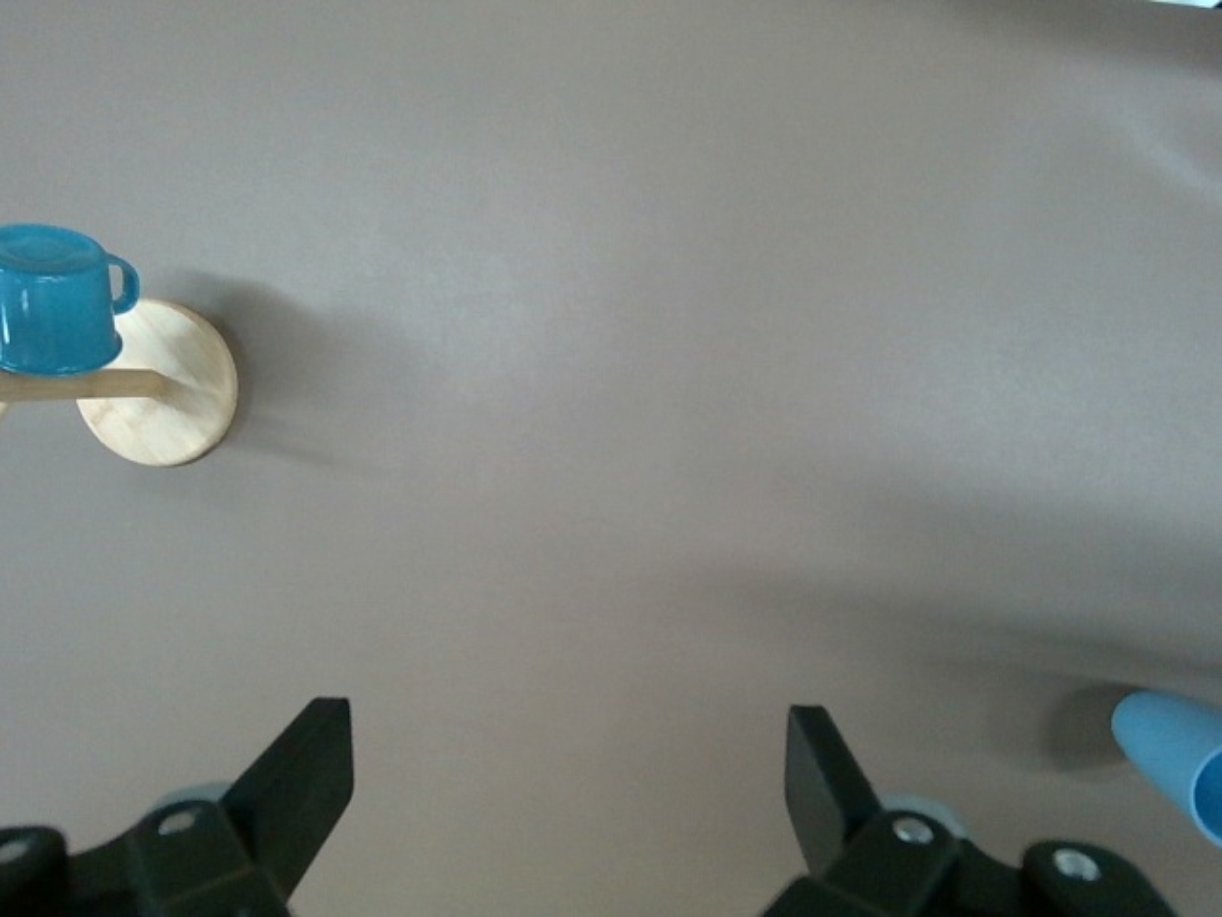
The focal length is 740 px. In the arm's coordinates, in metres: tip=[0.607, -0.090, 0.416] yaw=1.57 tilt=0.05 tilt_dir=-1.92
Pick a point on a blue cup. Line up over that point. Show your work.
Blue cup: at (62, 306)
Where the gripper would land: (630, 507)
Gap right in the image ≈ -0.329 m
Gap up in the image ≈ 0.146 m
Image right, in the arm's axes = (cos(yaw), sin(yaw)) = (cos(1.57), sin(1.57)) = (0.001, 1.000)
Image up, in the arm's axes = (-sin(yaw), cos(yaw)) = (-1.000, 0.001)
Move = gap right · image right + gap up · image up = -0.329 · (0.001, 1.000) + 0.146 · (-1.000, 0.001) = (-0.146, -0.329) m
New position = tip + move = (0.607, -0.090) + (-0.146, -0.329) = (0.461, -0.419) m
Distance to move = √((-0.146)² + (-0.329)²) = 0.360 m
Lined up to begin with (within 0.02 m)? 0.360 ≥ 0.02, so no
